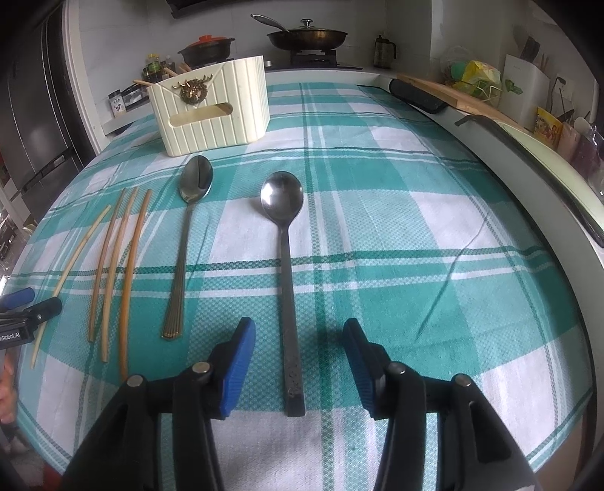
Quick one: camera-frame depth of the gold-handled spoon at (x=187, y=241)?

0.178 meters

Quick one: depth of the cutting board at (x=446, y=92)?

0.289 meters

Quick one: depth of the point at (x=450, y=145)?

0.288 meters

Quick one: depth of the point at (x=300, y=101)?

0.436 meters

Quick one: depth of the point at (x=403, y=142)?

0.280 meters

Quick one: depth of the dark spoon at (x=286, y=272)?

0.154 meters

